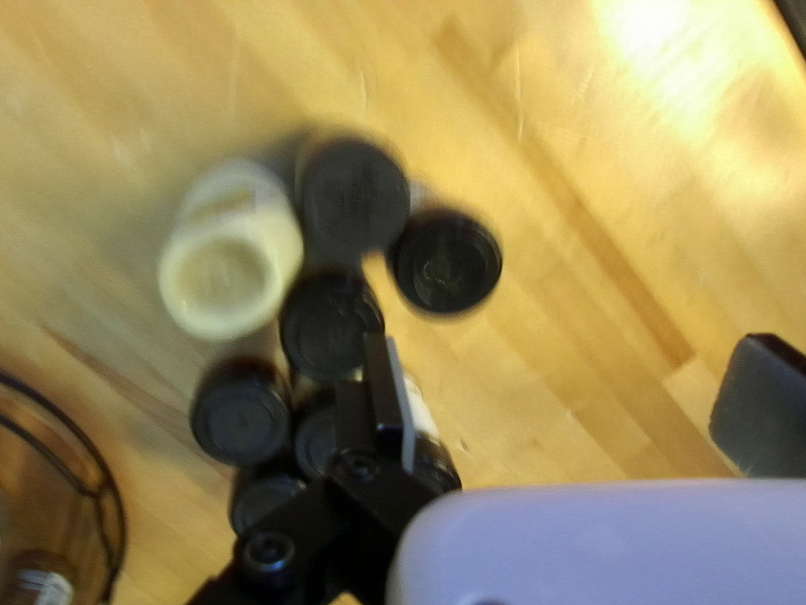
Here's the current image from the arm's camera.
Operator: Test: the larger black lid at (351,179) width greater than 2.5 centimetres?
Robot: yes
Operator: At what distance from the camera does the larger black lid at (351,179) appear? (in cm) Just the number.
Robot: 21.3
